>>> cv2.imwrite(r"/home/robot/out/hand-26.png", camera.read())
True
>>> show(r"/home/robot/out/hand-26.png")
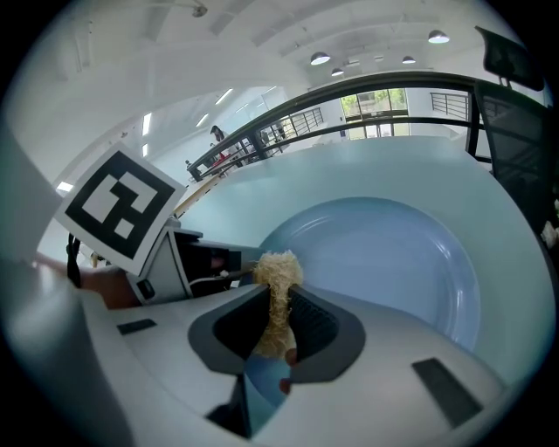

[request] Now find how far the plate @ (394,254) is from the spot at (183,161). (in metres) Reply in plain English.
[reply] The distance is about 6.628 metres.
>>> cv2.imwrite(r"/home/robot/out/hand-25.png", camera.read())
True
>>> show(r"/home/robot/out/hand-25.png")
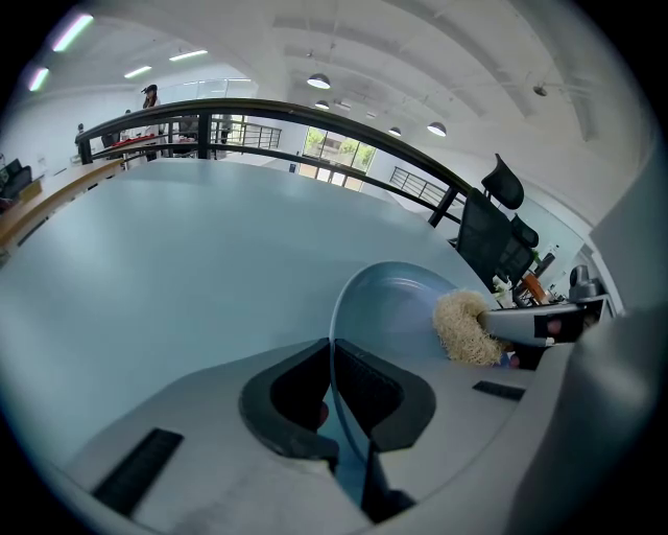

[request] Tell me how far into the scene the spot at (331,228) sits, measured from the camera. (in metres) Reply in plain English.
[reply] The spot at (331,228) sits about 0.280 metres away.
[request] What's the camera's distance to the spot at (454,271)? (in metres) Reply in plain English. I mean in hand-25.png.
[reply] Estimated at 0.330 metres.
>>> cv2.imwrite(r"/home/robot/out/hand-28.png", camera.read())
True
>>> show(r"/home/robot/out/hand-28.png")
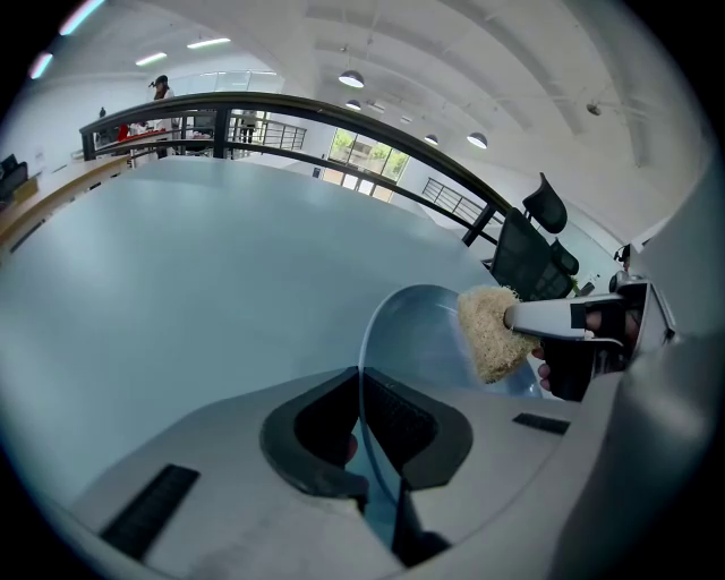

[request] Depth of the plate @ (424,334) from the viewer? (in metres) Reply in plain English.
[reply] I'd say 0.168 metres.
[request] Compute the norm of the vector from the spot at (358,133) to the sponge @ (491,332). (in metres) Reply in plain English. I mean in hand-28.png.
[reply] Roughly 0.783 metres.
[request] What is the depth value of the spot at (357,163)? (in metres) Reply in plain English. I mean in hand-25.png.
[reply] Around 5.775 metres.
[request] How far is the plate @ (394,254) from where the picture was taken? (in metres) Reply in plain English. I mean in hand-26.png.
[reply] Around 0.121 metres.
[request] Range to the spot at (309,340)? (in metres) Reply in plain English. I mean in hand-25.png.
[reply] Approximately 0.121 metres.
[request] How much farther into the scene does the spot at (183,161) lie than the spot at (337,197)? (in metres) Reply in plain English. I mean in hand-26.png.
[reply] 4.358 metres more distance.
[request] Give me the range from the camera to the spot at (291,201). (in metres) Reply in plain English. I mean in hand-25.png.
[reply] It's 0.322 metres away.
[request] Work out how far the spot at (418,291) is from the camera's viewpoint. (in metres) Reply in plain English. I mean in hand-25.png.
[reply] I'd say 0.194 metres.
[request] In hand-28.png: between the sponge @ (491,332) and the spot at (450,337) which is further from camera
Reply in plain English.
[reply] The spot at (450,337), it's more distant.
